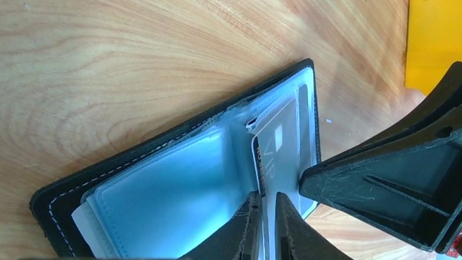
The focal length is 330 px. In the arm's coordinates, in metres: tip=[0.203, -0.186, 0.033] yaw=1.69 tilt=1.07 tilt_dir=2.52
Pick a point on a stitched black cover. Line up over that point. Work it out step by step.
Stitched black cover: at (55, 202)
Spot straight below the gripper: (233, 190)
Offset right in the picture ≈ -0.077 m
Offset up in the picture ≈ 0.012 m (measured parallel to the ground, though from here the point appears below the landing spot)
Picture right, in the arm's axes = (cos(yaw), sin(yaw)) = (cos(1.69), sin(1.69)) = (-0.119, 0.993)
Picture up, in the arm's axes = (-sin(yaw), cos(yaw)) = (-0.993, -0.119)
Move = offset right × picture right + offset up × picture up = -0.077 × (-0.119, 0.993) + 0.012 × (-0.993, -0.119) = (-0.003, -0.078) m
New position = tip + move = (0.203, -0.186) + (-0.003, -0.078) = (0.200, -0.264) m
Distance to move = √((-0.003)² + (-0.078)²) = 0.078 m
Lined up to begin with (within 0.02 m)? 0.078 ≥ 0.02, so no
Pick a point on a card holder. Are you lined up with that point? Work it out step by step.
Card holder: at (139, 206)
Spot straight below the gripper: (233, 190)
Offset right in the picture ≈ -0.050 m
Offset up in the picture ≈ 0.004 m
Picture right, in the arm's axes = (cos(yaw), sin(yaw)) = (cos(1.69), sin(1.69)) = (-0.119, 0.993)
Picture up, in the arm's axes = (-sin(yaw), cos(yaw)) = (-0.993, -0.119)
Move = offset right × picture right + offset up × picture up = -0.050 × (-0.119, 0.993) + 0.004 × (-0.993, -0.119) = (0.002, -0.050) m
New position = tip + move = (0.203, -0.186) + (0.002, -0.050) = (0.205, -0.236) m
Distance to move = √(0.002² + (-0.050)²) = 0.050 m
Lined up (within 0.02 m)? 0.050 ≥ 0.02, so no
